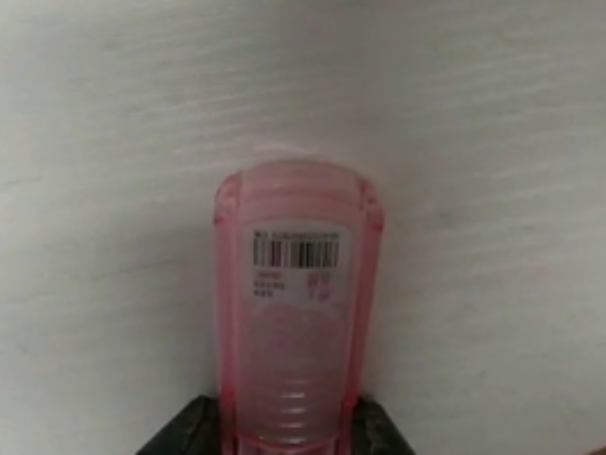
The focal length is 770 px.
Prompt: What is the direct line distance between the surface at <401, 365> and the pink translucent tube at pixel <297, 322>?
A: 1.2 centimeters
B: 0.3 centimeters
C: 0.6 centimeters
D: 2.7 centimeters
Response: D

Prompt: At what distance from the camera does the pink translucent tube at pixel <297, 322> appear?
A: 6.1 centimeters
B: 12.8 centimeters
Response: B

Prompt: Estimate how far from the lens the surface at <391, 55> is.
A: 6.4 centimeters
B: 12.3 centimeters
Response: B

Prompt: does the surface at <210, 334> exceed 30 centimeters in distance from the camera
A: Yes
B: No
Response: B

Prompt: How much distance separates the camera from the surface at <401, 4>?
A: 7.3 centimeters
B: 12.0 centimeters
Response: B

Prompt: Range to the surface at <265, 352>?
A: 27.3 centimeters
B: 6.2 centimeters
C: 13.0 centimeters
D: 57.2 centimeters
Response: C

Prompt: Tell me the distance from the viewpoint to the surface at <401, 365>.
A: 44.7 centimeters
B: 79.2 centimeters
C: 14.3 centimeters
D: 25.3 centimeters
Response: C

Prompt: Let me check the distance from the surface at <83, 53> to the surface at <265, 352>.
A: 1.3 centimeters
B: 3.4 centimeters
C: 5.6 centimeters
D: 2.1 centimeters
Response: C

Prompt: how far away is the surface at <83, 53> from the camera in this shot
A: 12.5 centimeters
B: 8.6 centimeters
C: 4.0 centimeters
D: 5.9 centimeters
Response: A

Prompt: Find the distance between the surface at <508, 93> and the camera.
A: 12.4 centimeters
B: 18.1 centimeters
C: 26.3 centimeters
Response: A

